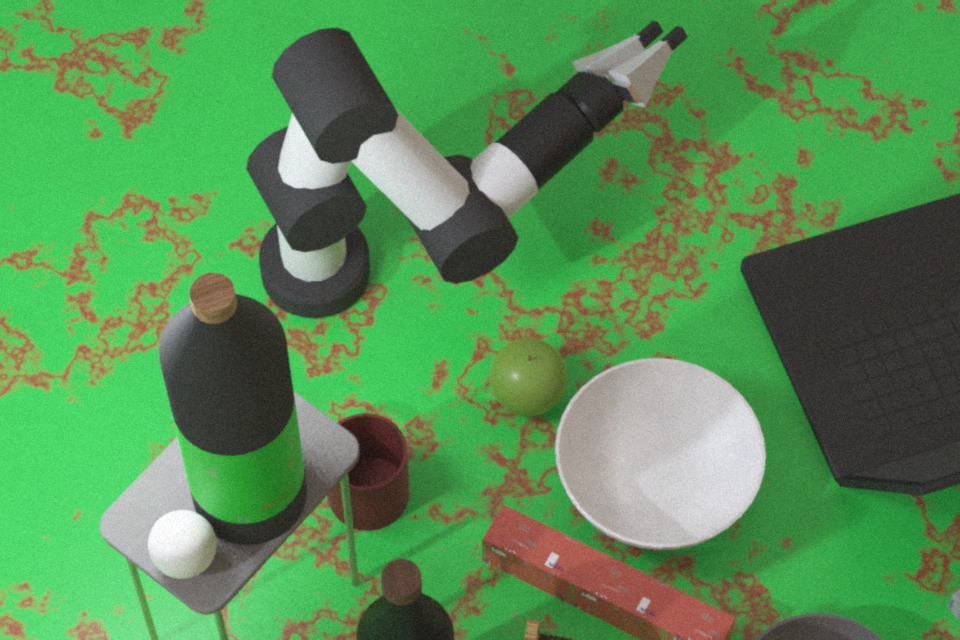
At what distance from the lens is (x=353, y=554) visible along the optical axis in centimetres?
207.1

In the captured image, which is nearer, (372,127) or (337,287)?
(372,127)

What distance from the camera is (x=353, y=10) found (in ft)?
7.97

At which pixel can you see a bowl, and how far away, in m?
[660, 453], 2.190 m

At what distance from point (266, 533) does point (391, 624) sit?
0.12 meters

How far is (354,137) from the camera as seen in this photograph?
204.4cm

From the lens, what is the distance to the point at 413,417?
2.21 m

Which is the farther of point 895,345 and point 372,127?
point 895,345

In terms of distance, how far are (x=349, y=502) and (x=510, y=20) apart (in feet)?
2.09

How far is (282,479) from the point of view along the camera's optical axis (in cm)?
180.2

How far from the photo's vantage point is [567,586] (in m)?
2.09

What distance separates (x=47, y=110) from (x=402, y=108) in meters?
0.34

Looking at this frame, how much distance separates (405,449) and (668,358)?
283mm

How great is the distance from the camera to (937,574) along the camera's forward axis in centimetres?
213.9

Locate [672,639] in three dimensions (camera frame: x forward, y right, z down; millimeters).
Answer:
(2073, 162, 269)

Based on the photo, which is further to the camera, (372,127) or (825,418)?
(825,418)

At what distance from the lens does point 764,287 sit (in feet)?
7.43

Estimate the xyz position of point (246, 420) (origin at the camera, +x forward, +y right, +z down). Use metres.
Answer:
(1.694, -0.160, 0.069)

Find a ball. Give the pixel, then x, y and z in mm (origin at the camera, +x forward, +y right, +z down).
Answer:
(182, 544), at (1819, -219, 166)
